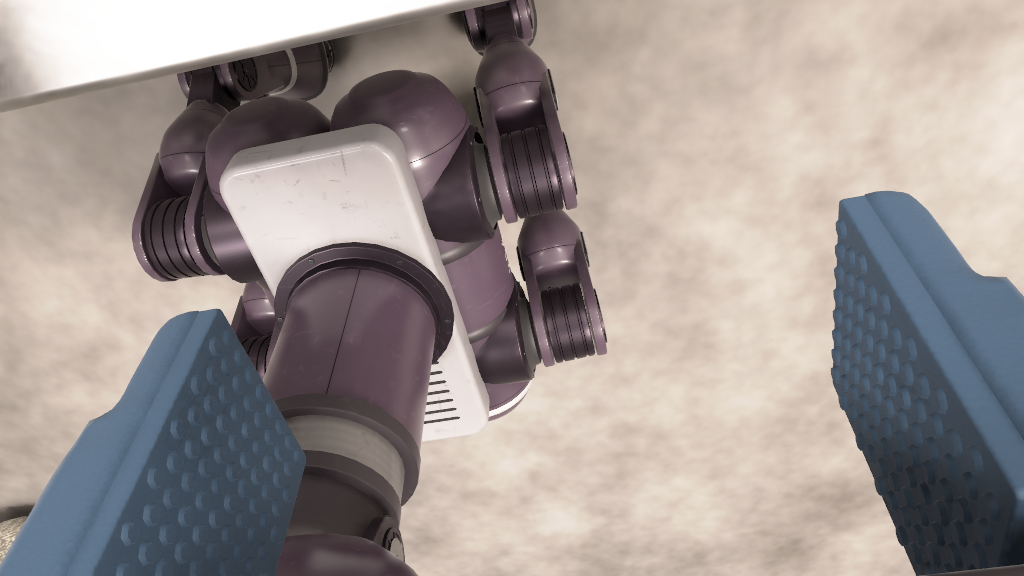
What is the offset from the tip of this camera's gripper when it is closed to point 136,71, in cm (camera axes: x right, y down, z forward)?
(-21.4, -13.0, 31.1)

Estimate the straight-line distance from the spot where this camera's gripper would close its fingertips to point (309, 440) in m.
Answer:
0.550

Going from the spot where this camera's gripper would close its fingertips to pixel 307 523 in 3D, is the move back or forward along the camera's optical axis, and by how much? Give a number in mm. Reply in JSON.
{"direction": "forward", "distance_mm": 461}

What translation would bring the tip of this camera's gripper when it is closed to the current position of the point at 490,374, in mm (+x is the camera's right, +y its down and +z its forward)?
(-31, 98, 850)

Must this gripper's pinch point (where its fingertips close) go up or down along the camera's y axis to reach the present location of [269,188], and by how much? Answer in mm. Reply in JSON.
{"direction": "up", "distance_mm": 108}

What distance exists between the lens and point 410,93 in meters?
0.811

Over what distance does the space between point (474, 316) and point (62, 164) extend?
3.175ft

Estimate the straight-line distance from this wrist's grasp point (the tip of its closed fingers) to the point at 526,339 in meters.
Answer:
0.841

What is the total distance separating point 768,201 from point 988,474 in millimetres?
1479

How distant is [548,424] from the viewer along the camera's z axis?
6.120 feet

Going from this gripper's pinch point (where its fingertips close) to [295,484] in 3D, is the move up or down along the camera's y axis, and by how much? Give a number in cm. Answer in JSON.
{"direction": "down", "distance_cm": 2.6}

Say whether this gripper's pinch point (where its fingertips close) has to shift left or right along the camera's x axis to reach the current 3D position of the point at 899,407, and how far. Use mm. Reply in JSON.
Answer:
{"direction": "right", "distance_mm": 46}

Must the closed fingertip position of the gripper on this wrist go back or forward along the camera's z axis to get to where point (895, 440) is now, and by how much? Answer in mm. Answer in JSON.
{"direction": "back", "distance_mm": 28}

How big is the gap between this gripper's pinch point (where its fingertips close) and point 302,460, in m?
0.050

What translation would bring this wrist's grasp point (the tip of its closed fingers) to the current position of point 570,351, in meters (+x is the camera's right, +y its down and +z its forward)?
(0.068, 0.069, 0.848)

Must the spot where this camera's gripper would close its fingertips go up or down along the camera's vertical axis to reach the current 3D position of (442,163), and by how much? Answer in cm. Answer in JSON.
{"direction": "up", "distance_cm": 13.9}

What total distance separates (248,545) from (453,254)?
29.83 inches

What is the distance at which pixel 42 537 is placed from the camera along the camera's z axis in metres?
0.094

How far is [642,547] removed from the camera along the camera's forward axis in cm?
216.7

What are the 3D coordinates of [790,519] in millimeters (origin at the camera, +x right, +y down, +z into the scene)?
(733, 609, 2082)
